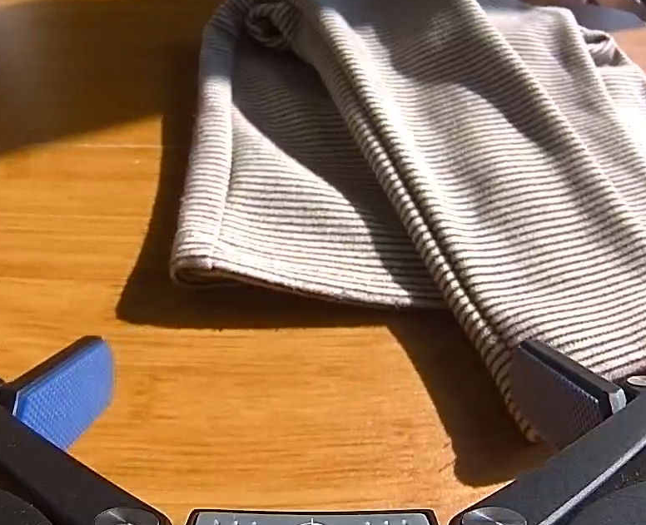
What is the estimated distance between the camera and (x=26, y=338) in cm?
19.7

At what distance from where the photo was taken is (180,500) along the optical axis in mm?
167

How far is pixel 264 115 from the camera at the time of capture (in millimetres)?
283

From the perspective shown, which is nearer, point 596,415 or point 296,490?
point 596,415

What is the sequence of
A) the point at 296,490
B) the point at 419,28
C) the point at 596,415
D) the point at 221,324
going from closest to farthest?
1. the point at 596,415
2. the point at 296,490
3. the point at 221,324
4. the point at 419,28

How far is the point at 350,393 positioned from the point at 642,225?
12.7 cm

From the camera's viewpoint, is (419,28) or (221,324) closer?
(221,324)

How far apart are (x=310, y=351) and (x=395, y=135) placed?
0.093 metres

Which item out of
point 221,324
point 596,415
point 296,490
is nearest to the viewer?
point 596,415

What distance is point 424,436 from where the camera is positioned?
192 mm

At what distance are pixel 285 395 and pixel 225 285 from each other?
5.1 centimetres

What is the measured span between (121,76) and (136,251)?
0.144m

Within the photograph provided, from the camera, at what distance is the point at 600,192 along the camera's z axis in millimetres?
227

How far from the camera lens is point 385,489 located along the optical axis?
0.178m

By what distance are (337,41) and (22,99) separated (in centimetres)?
17.2

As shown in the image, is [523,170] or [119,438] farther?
[523,170]

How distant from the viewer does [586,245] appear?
0.218 meters

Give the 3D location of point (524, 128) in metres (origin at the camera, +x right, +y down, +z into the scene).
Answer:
(0.086, -0.056, 0.253)

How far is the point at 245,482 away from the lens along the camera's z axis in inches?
6.86

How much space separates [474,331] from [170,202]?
135mm

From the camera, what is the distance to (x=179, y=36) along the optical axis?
0.374 metres

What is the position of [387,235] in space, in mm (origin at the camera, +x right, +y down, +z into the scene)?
(24, -10, 238)

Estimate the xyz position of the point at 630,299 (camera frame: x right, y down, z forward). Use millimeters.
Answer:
(108, 15, 202)
